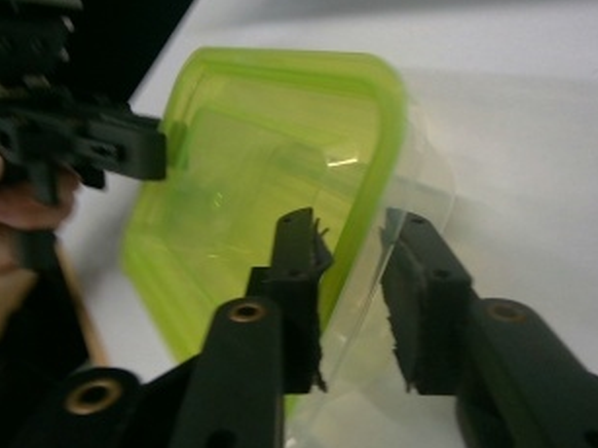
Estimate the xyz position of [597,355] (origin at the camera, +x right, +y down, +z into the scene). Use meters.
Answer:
(0.077, 0.034, 0.106)

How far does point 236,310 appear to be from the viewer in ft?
0.225

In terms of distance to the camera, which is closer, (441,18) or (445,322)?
(445,322)

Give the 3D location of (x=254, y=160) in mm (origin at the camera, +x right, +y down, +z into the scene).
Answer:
(-19, -27, 183)

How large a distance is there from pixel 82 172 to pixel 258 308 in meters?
0.249

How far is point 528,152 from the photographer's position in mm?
141

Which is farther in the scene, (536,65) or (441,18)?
(441,18)

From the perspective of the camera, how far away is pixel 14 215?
26.1 centimetres

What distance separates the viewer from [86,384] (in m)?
0.057

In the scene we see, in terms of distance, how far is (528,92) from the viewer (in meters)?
0.150

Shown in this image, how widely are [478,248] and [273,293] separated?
3.64 inches

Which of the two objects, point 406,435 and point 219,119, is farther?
point 219,119

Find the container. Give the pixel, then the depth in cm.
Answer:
(244, 154), 18.6 cm

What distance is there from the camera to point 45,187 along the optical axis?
0.222 meters

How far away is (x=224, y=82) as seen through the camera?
186 millimetres

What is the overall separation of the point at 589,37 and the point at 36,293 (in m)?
0.471

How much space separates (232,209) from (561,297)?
0.432 feet

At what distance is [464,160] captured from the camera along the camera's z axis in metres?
0.158
